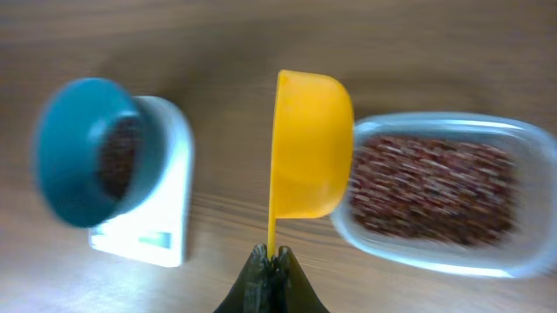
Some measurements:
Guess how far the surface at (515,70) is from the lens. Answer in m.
0.271 meters.

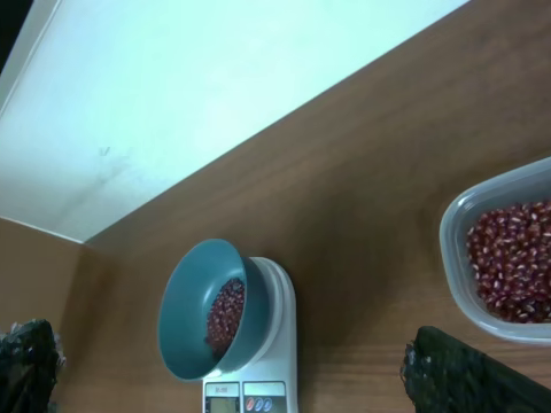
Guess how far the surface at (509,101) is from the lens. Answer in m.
0.397 meters.

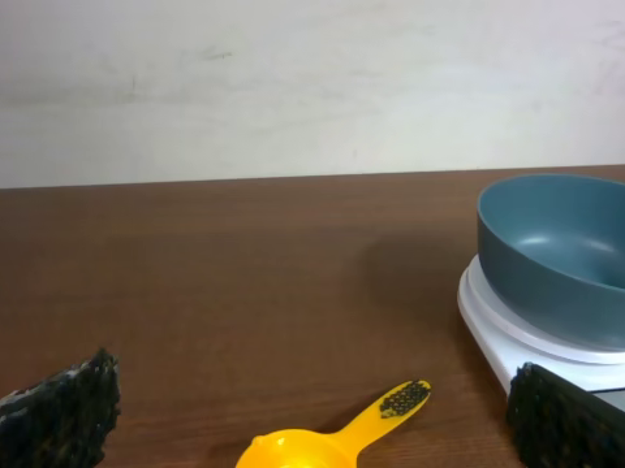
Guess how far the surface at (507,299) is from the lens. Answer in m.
0.293 meters.

